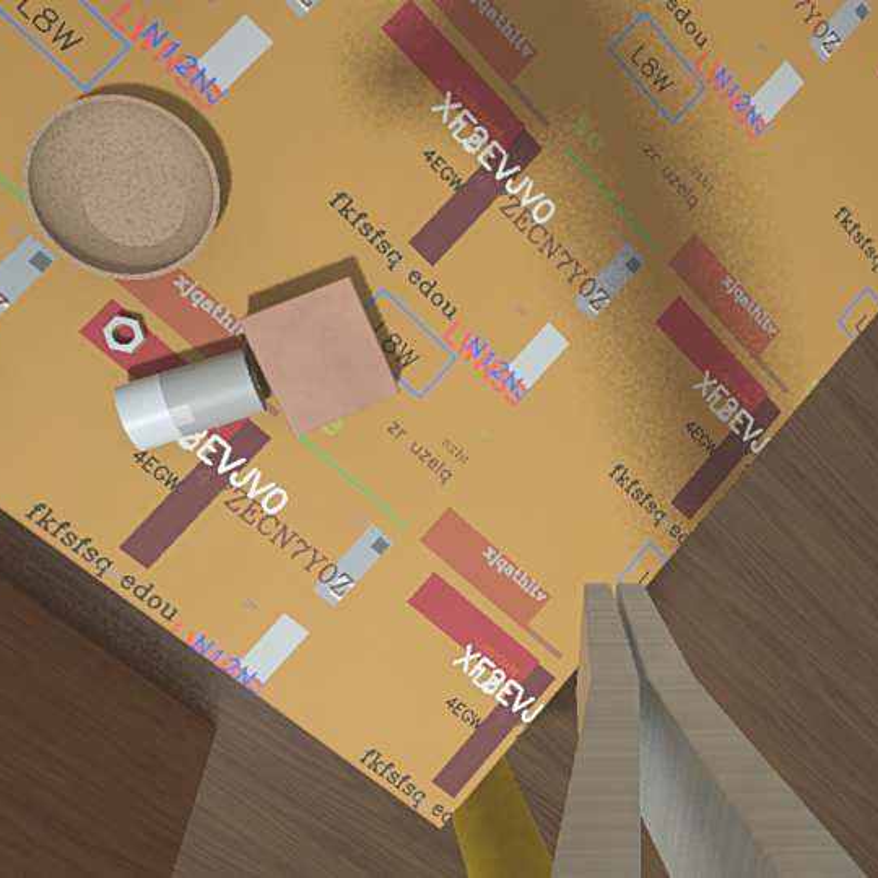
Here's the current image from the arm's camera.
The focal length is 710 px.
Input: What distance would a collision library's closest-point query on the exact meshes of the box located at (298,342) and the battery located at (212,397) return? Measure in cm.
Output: 0.4
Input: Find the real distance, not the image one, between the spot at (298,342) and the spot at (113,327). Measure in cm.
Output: 9.0
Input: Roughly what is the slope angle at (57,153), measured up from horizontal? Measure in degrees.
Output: 50
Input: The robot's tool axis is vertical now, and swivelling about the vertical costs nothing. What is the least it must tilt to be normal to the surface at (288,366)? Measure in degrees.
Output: 0
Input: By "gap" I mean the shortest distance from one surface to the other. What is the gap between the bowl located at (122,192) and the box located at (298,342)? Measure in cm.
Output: 3.4
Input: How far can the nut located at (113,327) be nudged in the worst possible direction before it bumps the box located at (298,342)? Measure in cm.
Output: 4.7
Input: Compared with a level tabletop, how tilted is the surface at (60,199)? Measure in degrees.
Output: 43
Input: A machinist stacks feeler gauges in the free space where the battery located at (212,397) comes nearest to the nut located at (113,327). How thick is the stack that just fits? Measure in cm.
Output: 1.5
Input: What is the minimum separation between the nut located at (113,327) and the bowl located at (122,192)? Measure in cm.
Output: 2.2
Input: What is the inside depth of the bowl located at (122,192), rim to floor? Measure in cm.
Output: 2.0
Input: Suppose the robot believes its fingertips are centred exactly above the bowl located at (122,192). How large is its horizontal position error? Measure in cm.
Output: 18.1
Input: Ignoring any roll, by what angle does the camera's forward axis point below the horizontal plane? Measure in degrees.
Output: 80
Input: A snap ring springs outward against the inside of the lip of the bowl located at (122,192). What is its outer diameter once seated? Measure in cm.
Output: 7.8
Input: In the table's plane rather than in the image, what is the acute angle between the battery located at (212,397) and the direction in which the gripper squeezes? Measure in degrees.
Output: 19
